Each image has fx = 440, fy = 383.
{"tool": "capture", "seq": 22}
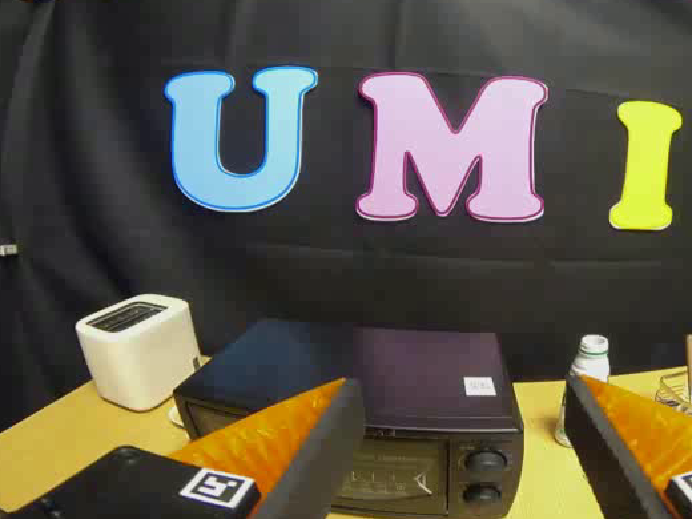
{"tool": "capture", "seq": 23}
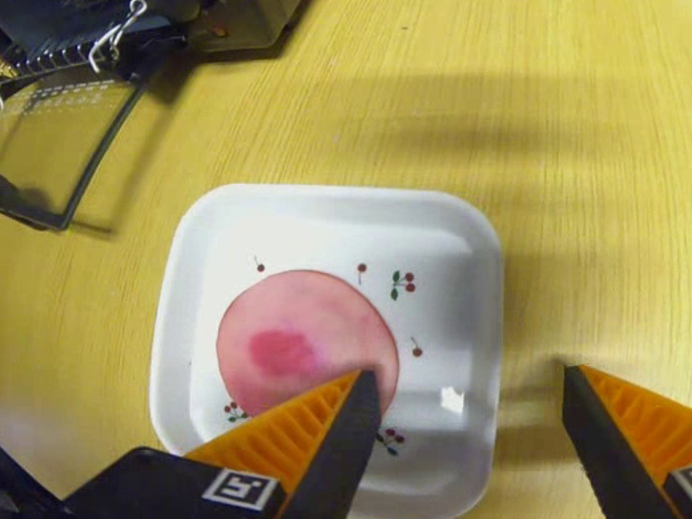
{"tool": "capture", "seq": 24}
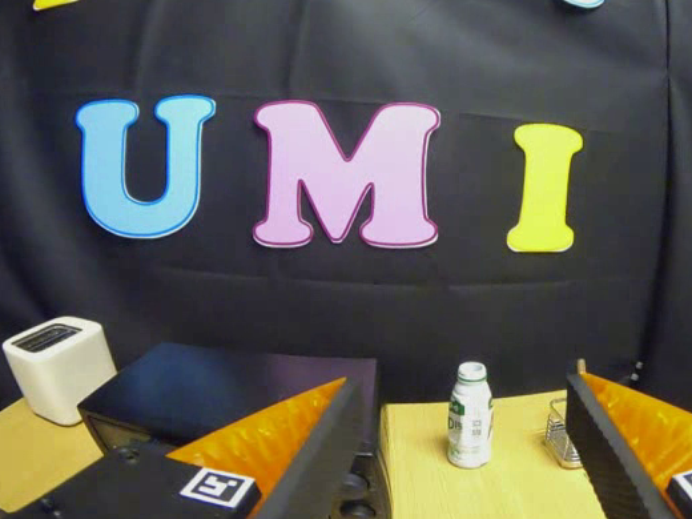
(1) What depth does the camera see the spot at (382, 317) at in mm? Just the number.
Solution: 886
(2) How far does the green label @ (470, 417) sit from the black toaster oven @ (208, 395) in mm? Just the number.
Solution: 331
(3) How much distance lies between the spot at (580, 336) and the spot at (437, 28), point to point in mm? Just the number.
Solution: 881
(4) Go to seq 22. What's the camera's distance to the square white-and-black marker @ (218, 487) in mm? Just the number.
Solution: 81
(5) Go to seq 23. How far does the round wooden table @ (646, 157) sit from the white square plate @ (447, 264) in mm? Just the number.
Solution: 110
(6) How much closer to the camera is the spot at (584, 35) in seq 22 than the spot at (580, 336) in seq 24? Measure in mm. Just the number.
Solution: 223
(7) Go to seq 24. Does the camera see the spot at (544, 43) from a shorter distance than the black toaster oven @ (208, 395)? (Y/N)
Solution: N
